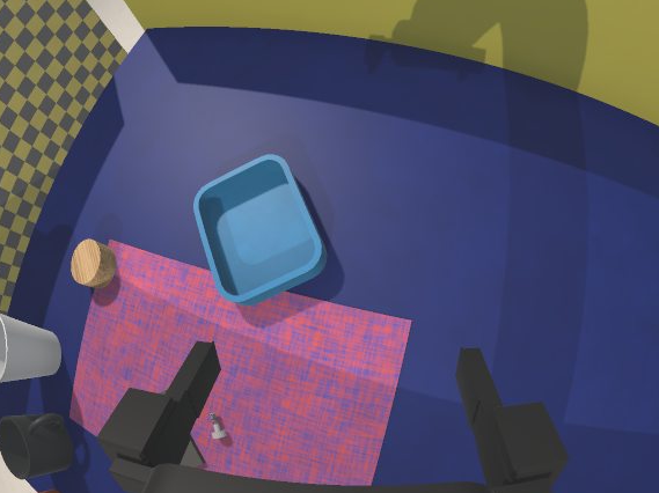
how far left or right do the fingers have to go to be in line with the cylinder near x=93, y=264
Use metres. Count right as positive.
-0.305
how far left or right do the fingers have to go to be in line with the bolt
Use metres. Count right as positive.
-0.134
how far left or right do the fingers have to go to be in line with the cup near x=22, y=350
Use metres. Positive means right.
-0.381
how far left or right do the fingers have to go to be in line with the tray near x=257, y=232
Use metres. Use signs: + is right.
-0.101
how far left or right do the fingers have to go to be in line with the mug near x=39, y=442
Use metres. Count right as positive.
-0.370
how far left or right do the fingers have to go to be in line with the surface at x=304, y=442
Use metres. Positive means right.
-0.047
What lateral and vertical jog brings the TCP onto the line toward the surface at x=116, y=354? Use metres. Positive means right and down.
(-0.277, 0.164)
